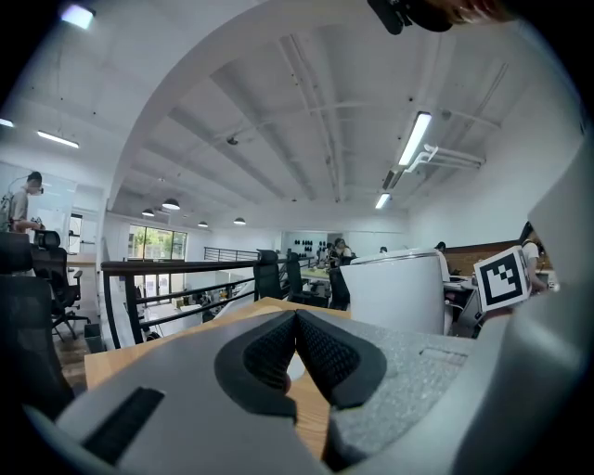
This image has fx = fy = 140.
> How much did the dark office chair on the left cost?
Can't tell from the photo
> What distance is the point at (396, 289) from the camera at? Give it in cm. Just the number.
13
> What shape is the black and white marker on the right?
Roughly square
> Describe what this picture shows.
A wide fisheye view from a gripper in a bright, white-walled office, with a wooden surface ahead, dark chairs, a railing and a few people in the background.
